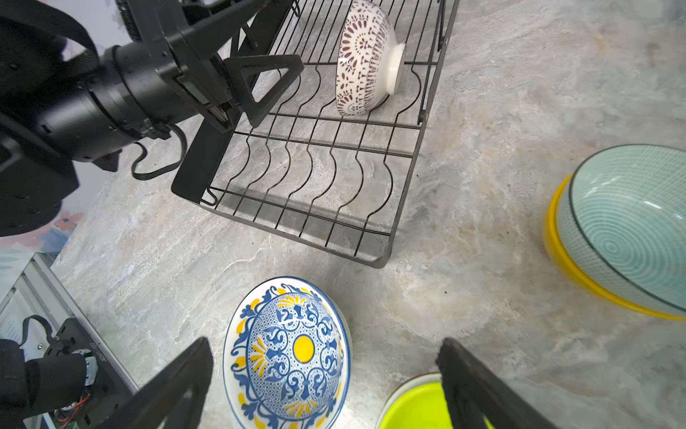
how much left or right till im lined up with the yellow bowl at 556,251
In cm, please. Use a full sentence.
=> The left/right gap between the gripper fingers and the yellow bowl at 556,251 measures 18.1 cm to the right.
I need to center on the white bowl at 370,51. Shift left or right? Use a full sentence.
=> Relative to my fingers, the white bowl at 370,51 is on my right.
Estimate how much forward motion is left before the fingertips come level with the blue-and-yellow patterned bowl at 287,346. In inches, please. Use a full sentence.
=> The forward offset of the blue-and-yellow patterned bowl at 287,346 from the gripper's fingertips along the gripper's axis is 4.1 in.
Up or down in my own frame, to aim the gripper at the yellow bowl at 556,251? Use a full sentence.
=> To aim directly at the yellow bowl at 556,251, the end effector must shift, in its own frame, down.
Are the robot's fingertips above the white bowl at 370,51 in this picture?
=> No.
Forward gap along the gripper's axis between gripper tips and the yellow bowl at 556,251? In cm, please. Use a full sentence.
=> In the gripper's forward direction, the gap from the tips to the yellow bowl at 556,251 measures 9.8 cm.
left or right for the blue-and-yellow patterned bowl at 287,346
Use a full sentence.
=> To center on the blue-and-yellow patterned bowl at 287,346, the arm must translate left.
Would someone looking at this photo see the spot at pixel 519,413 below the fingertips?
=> Yes.
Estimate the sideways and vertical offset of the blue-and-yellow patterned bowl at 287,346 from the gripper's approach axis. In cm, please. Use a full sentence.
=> To line the gripper up with the blue-and-yellow patterned bowl at 287,346 in its own frame, it should move 4.4 cm to the left and 13.9 cm down.
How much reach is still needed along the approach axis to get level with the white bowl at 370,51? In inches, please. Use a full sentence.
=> Along the tool axis, the white bowl at 370,51 sits beyond the tool tip by 9.4 in.
